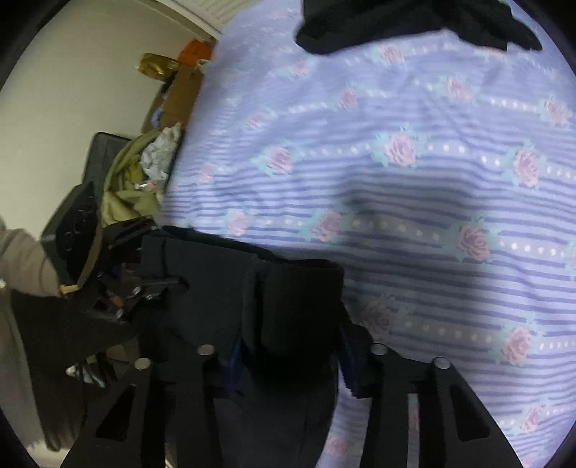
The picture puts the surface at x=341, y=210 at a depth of 12 cm.
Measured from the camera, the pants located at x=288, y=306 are 9 cm away.
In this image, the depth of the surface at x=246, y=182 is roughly 17 cm.
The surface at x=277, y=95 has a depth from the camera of 17 cm.
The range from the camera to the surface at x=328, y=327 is 9 cm.
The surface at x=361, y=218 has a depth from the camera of 12 cm.
